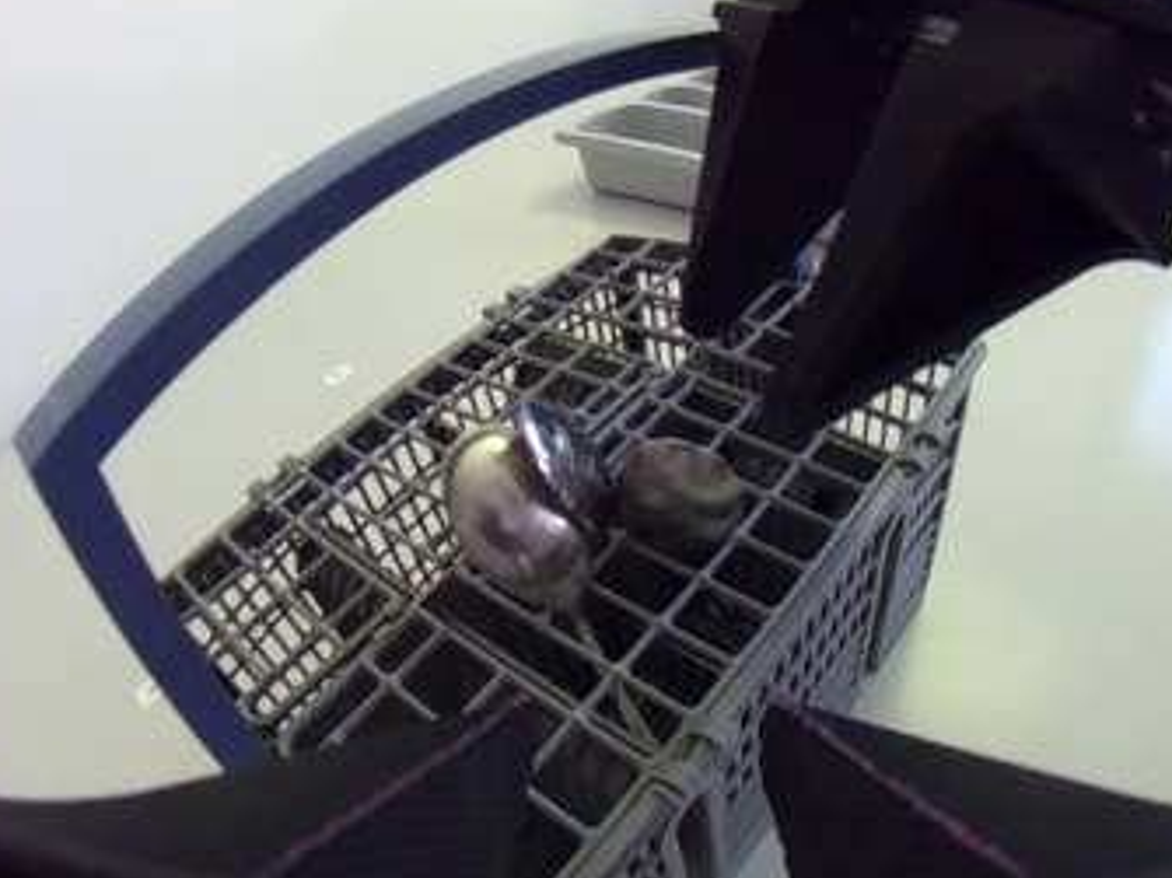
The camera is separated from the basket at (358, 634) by 17 cm.
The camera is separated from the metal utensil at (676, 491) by 17 cm.
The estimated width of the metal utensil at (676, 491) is 3 cm.
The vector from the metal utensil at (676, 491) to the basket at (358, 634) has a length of 8 cm.
